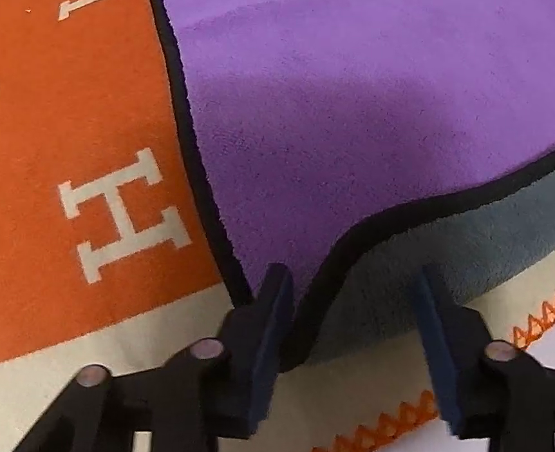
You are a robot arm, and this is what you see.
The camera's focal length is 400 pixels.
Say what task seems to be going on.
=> Handling or folding a cloth
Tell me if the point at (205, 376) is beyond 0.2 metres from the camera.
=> No
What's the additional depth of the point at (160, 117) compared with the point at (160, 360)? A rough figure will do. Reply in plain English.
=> How much farther the point at (160, 117) is than the point at (160, 360) from the camera: 0.03 metres.
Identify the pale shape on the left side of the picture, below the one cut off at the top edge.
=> It is a letter H on the orange fabric.
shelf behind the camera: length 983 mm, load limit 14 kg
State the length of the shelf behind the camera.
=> The shelf behind the camera is 983 mm long.
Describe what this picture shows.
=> Dark gripper fingers are near the corner of a black-edged purple cloth with a grey part showing, lying on an orange and cream fabric with pale letters.
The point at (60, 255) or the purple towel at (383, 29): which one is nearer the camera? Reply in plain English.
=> Of the two, the point at (60, 255) and the purple towel at (383, 29), the one nearest the camera is the point at (60, 255).
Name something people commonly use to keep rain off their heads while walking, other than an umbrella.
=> A raincoat hood keeps rain off the head.
